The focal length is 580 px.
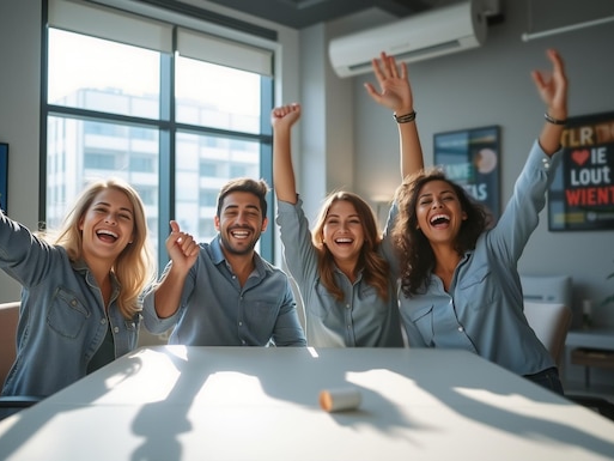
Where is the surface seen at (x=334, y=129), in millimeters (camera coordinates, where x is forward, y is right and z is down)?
(5833, 273, -1004)

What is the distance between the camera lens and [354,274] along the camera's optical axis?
212 cm

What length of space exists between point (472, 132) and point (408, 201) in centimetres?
333

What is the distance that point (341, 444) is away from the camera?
34.0 inches

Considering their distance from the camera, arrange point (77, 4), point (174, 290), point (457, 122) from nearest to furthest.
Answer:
point (174, 290) < point (77, 4) < point (457, 122)

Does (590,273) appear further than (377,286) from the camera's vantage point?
Yes

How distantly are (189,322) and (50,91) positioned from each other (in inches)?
121

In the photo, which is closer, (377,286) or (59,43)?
(377,286)

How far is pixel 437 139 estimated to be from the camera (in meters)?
5.41

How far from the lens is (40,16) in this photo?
413cm

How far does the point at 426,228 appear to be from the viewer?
203cm

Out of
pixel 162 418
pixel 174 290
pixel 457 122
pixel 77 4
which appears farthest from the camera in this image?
pixel 457 122

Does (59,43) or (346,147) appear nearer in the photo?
(59,43)

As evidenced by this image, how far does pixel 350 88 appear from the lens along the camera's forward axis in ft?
19.8

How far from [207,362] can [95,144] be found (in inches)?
147

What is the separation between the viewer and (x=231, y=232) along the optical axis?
216 centimetres

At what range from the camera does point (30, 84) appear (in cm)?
406

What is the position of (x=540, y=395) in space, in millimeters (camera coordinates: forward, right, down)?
(1143, 451, 320)

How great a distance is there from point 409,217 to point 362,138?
13.1ft

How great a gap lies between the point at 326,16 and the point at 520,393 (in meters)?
4.83

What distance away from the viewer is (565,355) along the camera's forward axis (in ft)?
14.3

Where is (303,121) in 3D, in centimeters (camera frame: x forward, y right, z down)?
(591, -4, -110)

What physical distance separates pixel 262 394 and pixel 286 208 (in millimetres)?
1043
